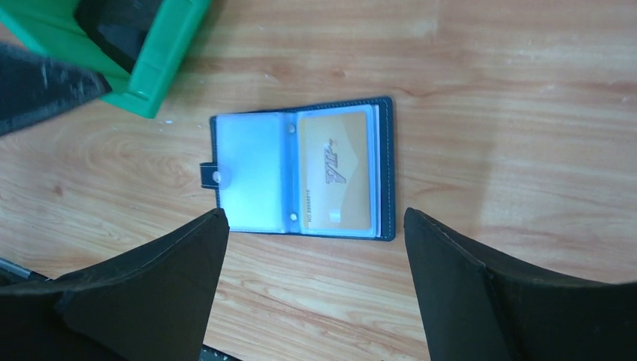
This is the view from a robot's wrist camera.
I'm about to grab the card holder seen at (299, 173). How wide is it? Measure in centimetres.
Close to 10.0 centimetres.
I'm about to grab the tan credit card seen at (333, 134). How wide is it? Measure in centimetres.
Close to 5.5 centimetres.
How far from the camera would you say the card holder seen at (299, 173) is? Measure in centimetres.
Maybe 25.3 centimetres.
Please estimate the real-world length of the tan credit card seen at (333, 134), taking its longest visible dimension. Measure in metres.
I'd say 0.085 metres.
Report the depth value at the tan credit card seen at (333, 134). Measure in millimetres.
The tan credit card seen at (333, 134) sits about 240 millimetres away.
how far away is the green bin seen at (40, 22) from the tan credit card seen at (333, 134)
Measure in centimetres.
I get 29.5 centimetres.
